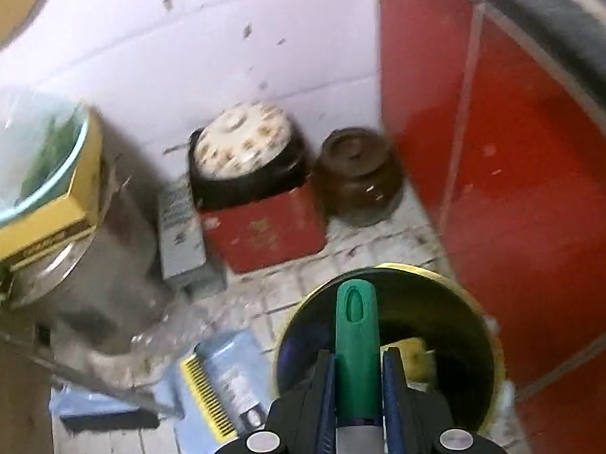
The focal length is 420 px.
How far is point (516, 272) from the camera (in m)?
0.617
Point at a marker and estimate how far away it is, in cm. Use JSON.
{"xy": [357, 362], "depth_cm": 12.0}
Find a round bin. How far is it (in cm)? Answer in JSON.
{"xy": [464, 314], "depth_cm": 47.8}
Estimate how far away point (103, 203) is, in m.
0.714
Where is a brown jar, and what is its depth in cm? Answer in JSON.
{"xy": [359, 179], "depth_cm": 95.5}
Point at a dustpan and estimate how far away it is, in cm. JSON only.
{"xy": [217, 382], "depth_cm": 90.2}
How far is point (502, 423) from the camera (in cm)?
82.8
